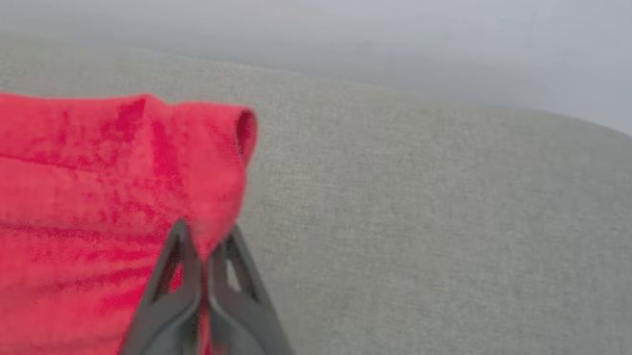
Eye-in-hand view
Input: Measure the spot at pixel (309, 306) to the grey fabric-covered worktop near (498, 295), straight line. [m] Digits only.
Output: 0.124
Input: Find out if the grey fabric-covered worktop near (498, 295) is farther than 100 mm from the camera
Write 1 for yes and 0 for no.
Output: 1
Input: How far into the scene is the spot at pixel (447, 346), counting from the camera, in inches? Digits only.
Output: 12.1
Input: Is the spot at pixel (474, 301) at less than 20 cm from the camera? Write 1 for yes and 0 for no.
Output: 0
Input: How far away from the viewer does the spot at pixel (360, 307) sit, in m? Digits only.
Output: 0.306
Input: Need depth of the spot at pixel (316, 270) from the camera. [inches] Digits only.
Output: 12.3
